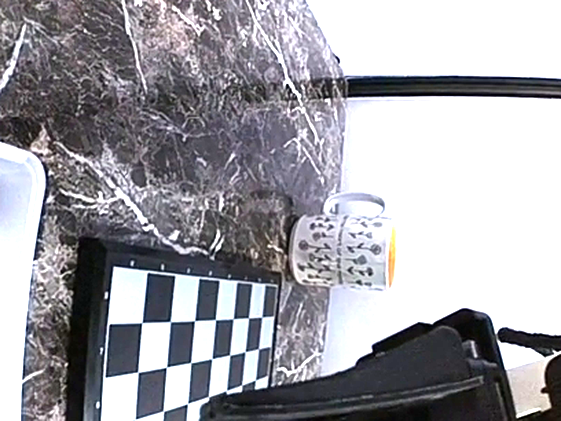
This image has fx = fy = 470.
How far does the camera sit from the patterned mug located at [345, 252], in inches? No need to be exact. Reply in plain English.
From the look of it, the patterned mug located at [345, 252] is 21 inches from the camera.
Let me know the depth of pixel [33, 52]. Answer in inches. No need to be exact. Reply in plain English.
Seen from the camera, pixel [33, 52] lies at a depth of 8 inches.
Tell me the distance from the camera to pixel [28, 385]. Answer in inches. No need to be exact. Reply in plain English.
The z-distance from the camera to pixel [28, 385] is 8 inches.
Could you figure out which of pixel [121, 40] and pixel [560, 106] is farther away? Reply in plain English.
From the camera's viewpoint, the farther of pixel [121, 40] and pixel [560, 106] is pixel [560, 106].
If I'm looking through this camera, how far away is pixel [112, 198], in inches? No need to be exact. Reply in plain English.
In camera coordinates, pixel [112, 198] has a depth of 11 inches.
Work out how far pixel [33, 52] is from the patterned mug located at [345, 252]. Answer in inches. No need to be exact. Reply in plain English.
Pixel [33, 52] and the patterned mug located at [345, 252] are 16 inches apart.
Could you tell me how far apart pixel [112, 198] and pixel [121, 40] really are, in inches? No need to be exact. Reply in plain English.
The distance separating pixel [112, 198] and pixel [121, 40] is roughly 4 inches.
